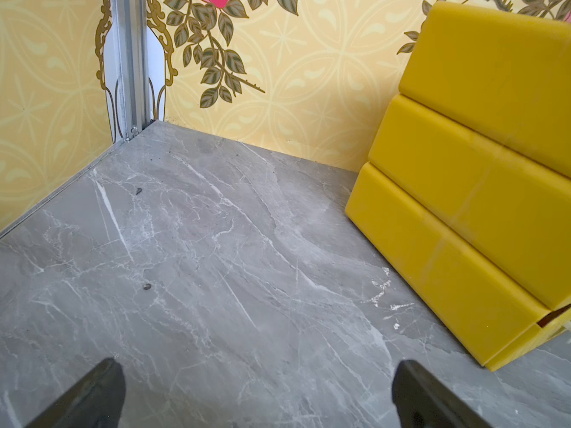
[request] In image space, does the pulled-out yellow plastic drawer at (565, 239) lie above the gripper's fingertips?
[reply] Yes.
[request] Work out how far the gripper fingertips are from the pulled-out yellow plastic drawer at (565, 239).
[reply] About 0.222 m.
